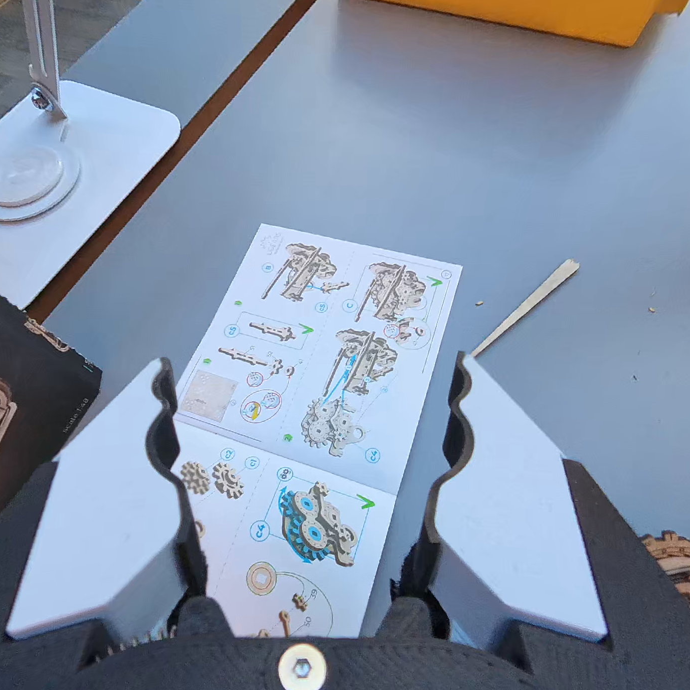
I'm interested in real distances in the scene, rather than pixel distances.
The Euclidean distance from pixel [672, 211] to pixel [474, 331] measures 16.0 centimetres.
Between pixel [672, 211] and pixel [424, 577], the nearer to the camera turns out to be pixel [424, 577].
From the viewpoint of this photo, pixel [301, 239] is 29.0 centimetres away.
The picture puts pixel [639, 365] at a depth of 24.0 centimetres.
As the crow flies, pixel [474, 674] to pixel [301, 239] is 27.2 centimetres.
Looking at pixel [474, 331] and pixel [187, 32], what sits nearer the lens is pixel [474, 331].
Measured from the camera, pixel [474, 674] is 4.7 centimetres away.
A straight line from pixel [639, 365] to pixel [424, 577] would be 22.6 centimetres long.
